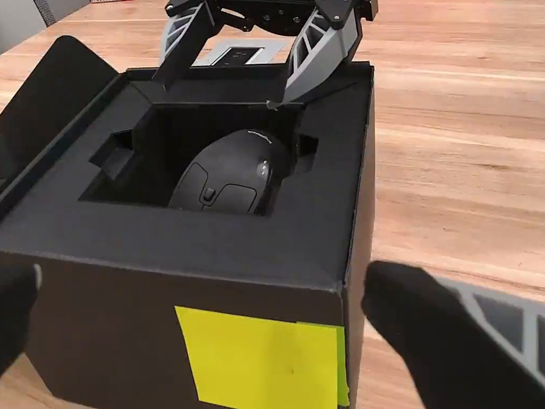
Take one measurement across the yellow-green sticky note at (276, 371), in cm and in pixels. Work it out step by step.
Real size ≈ 7.9 cm
Edge pixels: (189, 360), (345, 380)
Size in the image = √((345 - 189)² + (380 - 360)²) = 157 px
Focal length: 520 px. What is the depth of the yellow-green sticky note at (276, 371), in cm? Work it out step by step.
Depth = focal length · real size / size in the image = 520 · 7.9 / 157 = 26.2 cm
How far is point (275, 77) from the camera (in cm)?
40.0
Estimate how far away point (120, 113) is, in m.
0.404
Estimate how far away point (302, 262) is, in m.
0.234
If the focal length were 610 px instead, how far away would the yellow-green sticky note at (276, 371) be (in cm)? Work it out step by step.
Depth = focal length · real size / size in the image = 610 · 7.9 / 157 = 30.7 cm
